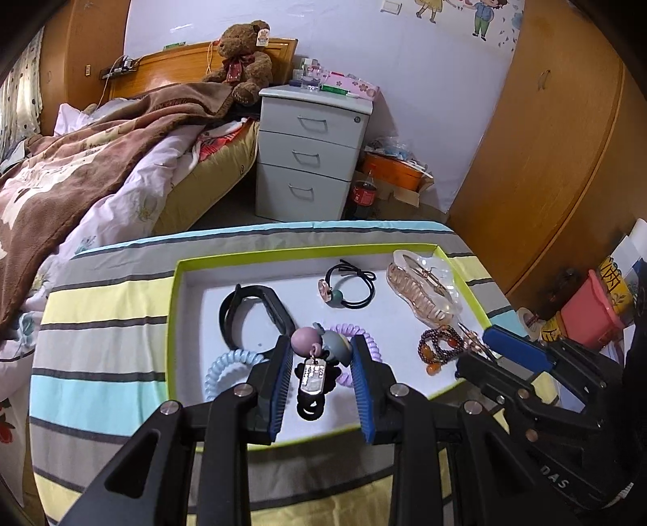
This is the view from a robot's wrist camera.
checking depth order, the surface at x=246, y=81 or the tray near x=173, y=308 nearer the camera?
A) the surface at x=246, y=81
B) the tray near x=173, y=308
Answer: B)
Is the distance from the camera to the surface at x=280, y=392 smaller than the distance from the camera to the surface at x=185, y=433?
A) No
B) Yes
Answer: A)
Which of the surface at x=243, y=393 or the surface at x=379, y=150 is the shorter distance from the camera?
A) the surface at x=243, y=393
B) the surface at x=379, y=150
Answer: A)
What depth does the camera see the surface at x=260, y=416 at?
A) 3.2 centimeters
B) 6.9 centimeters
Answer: B)
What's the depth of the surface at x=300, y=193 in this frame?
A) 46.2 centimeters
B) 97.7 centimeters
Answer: B)
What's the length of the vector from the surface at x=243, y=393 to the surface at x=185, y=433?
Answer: 2.5 centimeters
